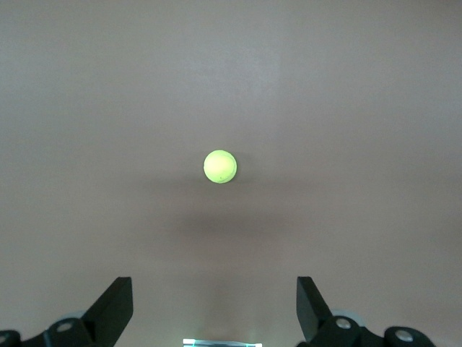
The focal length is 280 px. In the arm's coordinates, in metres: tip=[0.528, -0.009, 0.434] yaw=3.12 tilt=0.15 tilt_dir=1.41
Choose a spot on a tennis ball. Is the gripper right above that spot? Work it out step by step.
Tennis ball: pixel (220, 165)
Spot straight below the gripper: (232, 160)
Error right in the image ≈ -0.022 m
Error up in the image ≈ -0.008 m
Image right, in the arm's axes = (cos(yaw), sin(yaw)) = (cos(3.12), sin(3.12)) = (-1.000, 0.022)
Image up, in the arm's axes = (-sin(yaw), cos(yaw)) = (-0.022, -1.000)
Move = error right · image right + error up · image up = -0.022 · (-1.000, 0.022) + (-0.008) · (-0.022, -1.000) = (0.022, 0.008) m
Target = tip + move = (0.528, -0.009) + (0.022, 0.008) = (0.550, -0.001) m
Length of the move = √(0.022² + 0.008²) = 0.023 m
Lined up (within 0.02 m)? 0.023 ≥ 0.02, so no
